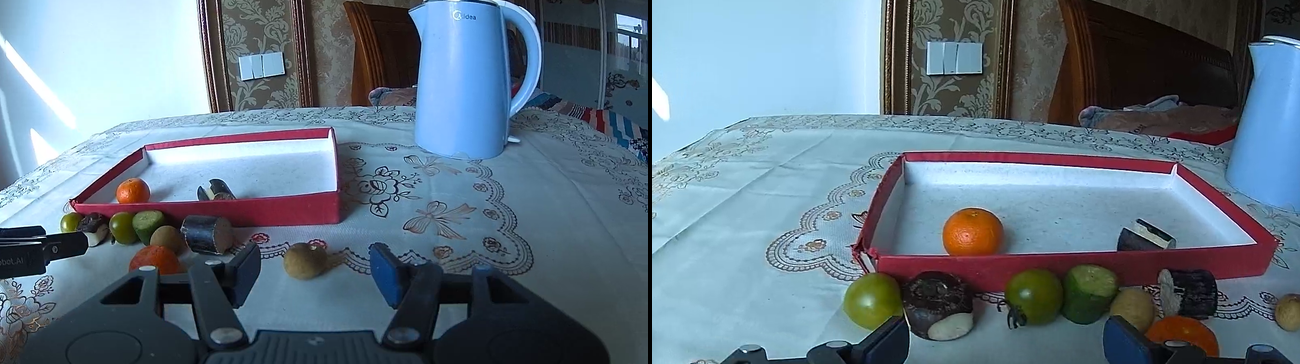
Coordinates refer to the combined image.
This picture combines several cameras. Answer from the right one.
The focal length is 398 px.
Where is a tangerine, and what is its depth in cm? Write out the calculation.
Location: (973, 231)
Endpoints: (942, 232), (1004, 232)
Apparent size = 1004 - 942 = 62 px
Physical size: about 4.3 cm
Depth = focal length * physical size / apparent size = 398 * 4.3 / 62 = 27.6 cm
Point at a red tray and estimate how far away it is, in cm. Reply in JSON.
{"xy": [1065, 265], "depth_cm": 24.6}
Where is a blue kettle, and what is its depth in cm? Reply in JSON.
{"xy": [1287, 124], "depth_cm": 41.7}
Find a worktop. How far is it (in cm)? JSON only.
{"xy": [746, 204], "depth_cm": 34.2}
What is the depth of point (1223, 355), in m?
0.209
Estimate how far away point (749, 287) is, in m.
0.231
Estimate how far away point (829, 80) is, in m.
0.857
